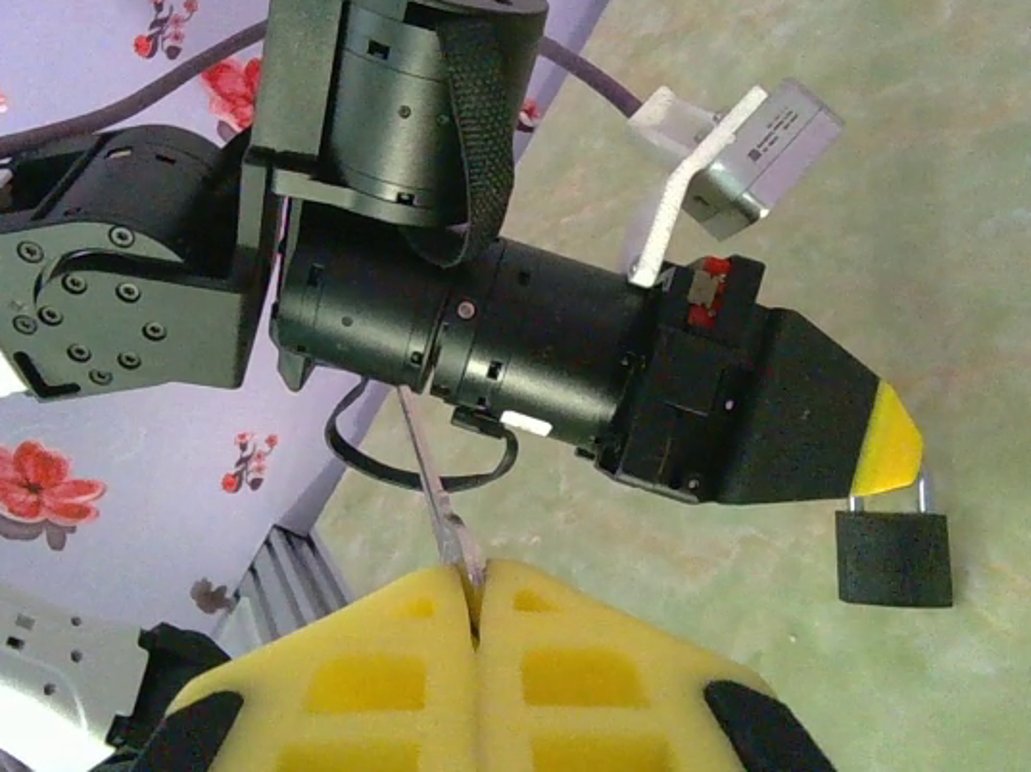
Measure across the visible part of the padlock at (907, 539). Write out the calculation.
Physical size ≈ 3.2 cm
Edges: (838, 542), (948, 538)
Apparent size = √((948 − 838)² + (542 − 538)²) = 110 px
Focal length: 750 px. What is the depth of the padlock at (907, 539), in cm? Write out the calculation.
Depth = focal length × physical size ÷ apparent size = 750 × 3.2 ÷ 110 = 21.8 cm
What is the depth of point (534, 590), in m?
0.080
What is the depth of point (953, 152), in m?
0.314
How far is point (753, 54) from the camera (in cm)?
47.5
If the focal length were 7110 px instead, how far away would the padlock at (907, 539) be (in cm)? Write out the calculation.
Depth = focal length × physical size ÷ apparent size = 7110 × 3.2 ÷ 110 = 206.8 cm
